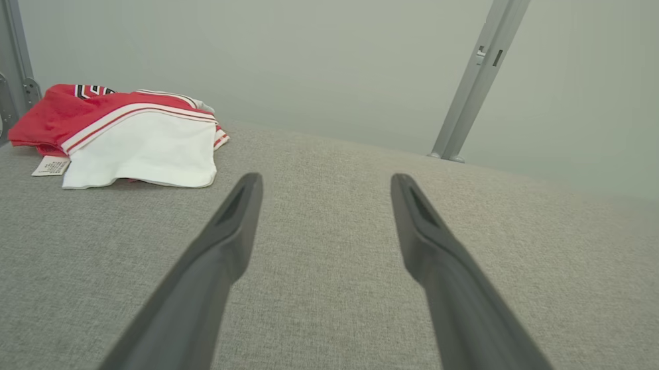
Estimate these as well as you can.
how far apart the metal posts at [492, 51] and point [251, 98]
(in centimetres) Format: JSON
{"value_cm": 53.1}
Say how far point [638, 275] is from point [56, 342]. (in centimetres) Format: JSON
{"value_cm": 48.9}
Which object lies further away from the lens, point [264, 269] or point [251, 98]? Format: JSON
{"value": "point [251, 98]"}
Depth to point [56, 342], please. (in centimetres) Format: JSON
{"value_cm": 17.6}
Estimate how far from the lens the metal posts at [492, 51] is. (in centimetres) Format: JSON
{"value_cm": 67.9}
Depth reading at point [313, 114]? (in centimetres) Format: JSON
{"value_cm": 74.9}
I'd like the distance from the camera to point [296, 49]. (in centimetres) Format: JSON
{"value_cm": 66.8}
Which is nearer to us in this shot, point [638, 275] or point [75, 230]? Format: JSON
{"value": "point [75, 230]"}
